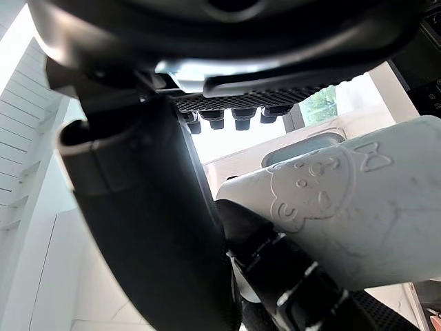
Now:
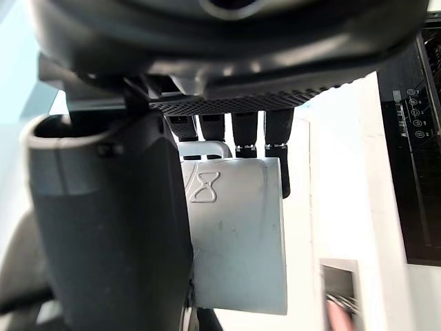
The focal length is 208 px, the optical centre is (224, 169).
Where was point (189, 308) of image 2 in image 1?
out of view
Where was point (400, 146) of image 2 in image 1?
out of view
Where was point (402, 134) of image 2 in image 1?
out of view
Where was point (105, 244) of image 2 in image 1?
on the gripper
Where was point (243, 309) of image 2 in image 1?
out of view
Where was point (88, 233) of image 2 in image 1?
on the gripper
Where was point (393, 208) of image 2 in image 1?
out of view
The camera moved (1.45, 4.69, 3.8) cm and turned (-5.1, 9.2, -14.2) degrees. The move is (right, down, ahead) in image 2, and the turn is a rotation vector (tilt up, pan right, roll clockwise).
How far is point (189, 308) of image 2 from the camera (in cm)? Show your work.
Same point in image 1: out of view, so can't triangulate
Depth ≈ 8.0 cm
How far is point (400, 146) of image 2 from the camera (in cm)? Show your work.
Same point in image 1: out of view, so can't triangulate
Depth ≈ 40.2 cm
